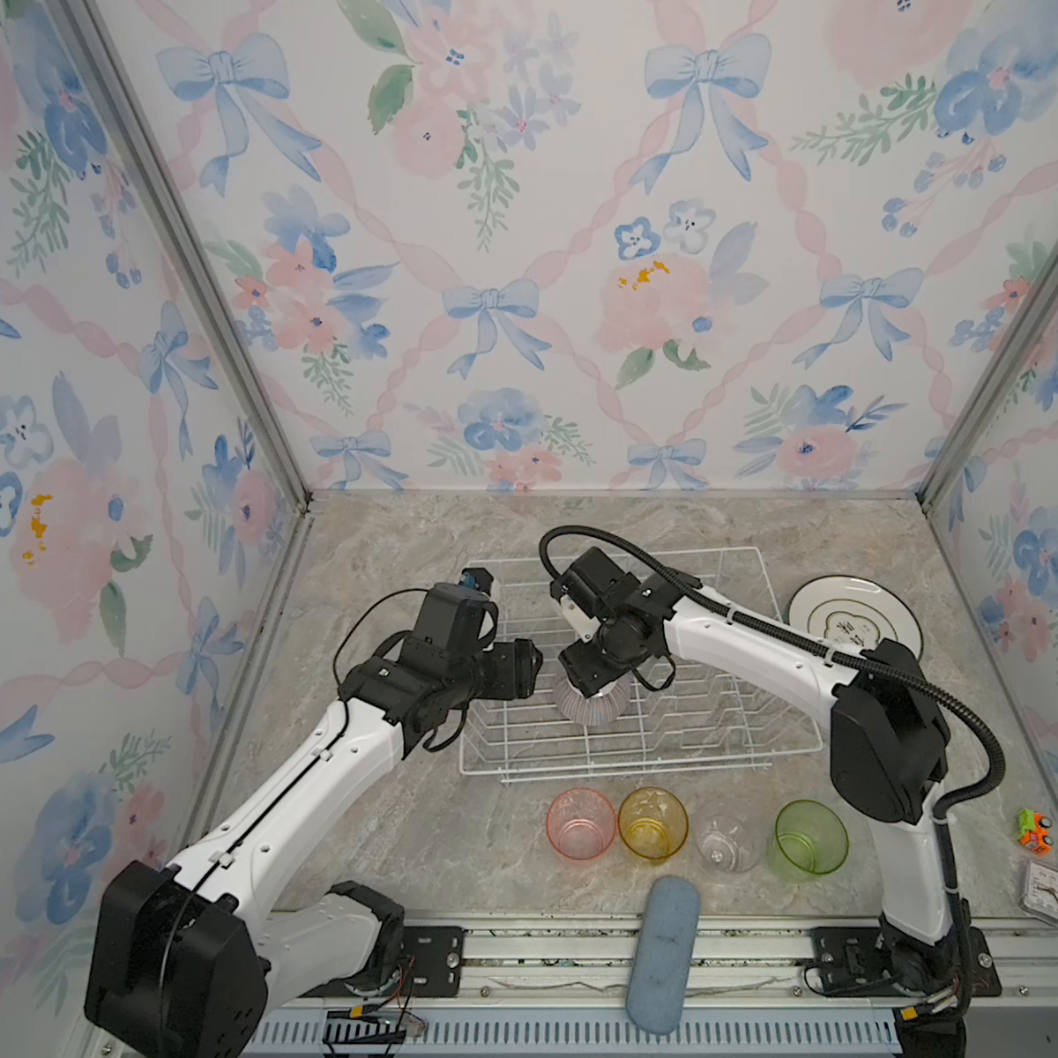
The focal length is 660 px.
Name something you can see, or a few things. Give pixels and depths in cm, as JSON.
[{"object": "green translucent cup", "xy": [809, 839], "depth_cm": 83.7}, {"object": "yellow translucent cup", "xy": [652, 821], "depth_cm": 84.9}, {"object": "pink translucent cup", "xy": [581, 823], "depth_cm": 85.3}, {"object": "clear glass cup", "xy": [732, 841], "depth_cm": 83.4}, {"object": "orange green small toy", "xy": [1032, 826], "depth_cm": 83.2}, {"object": "small white clock", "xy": [1039, 892], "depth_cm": 78.9}]
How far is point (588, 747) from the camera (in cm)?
90.6
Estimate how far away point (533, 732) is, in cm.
93.6
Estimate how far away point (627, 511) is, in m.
1.206
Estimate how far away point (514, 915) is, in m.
0.806
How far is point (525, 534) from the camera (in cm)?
117.9
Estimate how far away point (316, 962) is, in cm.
55.9
